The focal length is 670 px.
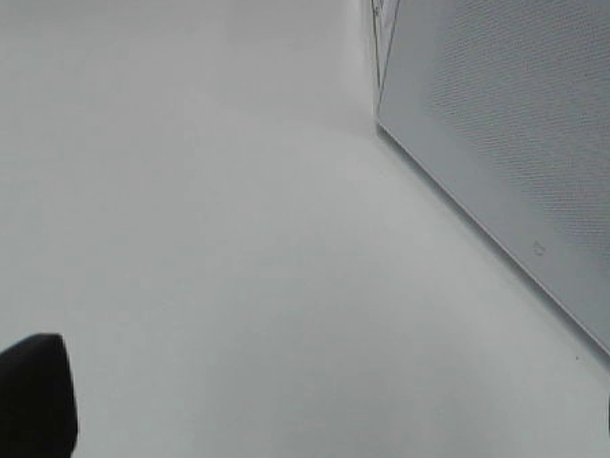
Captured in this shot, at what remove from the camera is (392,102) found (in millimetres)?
509

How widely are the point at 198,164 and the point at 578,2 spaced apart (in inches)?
11.49

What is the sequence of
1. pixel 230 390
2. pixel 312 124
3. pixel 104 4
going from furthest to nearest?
pixel 104 4, pixel 312 124, pixel 230 390

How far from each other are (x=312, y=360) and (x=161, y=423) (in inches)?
3.57

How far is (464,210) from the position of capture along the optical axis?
0.490 m

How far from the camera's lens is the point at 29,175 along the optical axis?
1.629ft

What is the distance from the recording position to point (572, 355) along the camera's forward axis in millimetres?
413

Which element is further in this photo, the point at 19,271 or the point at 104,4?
the point at 104,4

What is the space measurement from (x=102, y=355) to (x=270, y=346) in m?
0.096

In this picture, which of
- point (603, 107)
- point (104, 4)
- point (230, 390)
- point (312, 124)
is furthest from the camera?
point (104, 4)

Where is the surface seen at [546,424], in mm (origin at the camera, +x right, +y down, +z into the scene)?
(138, 111, 382)

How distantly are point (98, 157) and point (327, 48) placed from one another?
236 mm

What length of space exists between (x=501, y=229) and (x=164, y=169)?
249 mm

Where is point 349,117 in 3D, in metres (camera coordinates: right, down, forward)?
(0.037, -0.093, 0.556)

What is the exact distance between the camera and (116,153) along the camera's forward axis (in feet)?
1.693

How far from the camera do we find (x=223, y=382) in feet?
1.284

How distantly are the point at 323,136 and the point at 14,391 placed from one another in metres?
0.449

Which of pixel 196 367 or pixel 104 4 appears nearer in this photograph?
pixel 196 367

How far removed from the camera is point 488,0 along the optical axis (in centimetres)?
38.2

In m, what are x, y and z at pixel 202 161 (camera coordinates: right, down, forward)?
(-0.078, -0.051, 0.513)

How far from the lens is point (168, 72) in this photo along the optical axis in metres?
0.584

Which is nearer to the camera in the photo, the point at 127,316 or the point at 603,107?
the point at 603,107

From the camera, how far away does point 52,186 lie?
49.0 cm
